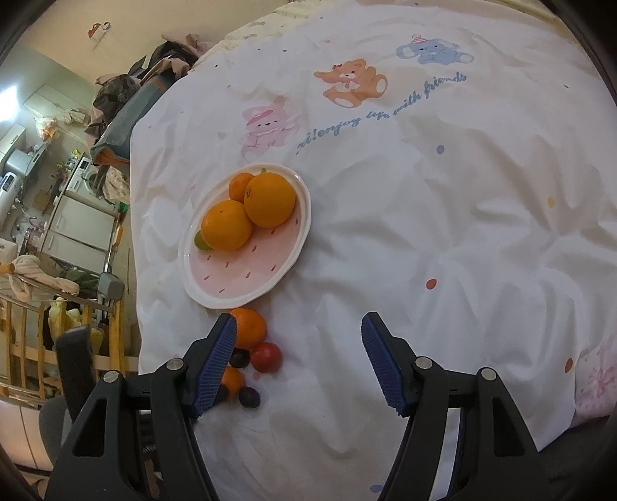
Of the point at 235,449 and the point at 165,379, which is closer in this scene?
the point at 165,379

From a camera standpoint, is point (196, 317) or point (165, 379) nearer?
point (165, 379)

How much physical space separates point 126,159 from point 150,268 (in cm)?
33.7

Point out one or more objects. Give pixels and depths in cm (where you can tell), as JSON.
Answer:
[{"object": "pink plate", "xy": [247, 278], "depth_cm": 27.6}, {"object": "wooden rail", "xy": [23, 347]}, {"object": "printed bedsheet", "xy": [424, 193], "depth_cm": 19.6}]

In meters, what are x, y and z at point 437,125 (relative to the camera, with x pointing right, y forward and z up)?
(0.150, 0.196, 0.141)

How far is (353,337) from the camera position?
185mm

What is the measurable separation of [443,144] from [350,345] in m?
0.214

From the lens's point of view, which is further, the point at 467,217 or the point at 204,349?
the point at 467,217

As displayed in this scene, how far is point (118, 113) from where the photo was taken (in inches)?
17.76

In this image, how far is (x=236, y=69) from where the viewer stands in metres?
0.473

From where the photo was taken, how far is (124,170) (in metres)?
0.479

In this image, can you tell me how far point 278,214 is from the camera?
253 millimetres

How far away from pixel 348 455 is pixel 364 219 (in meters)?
0.212

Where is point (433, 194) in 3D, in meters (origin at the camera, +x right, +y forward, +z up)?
(0.125, 0.192, 0.058)

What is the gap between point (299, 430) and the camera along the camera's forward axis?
0.561 ft

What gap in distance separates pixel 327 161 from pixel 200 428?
0.353 metres

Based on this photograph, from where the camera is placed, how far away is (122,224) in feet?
6.533

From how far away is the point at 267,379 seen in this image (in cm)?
21.5
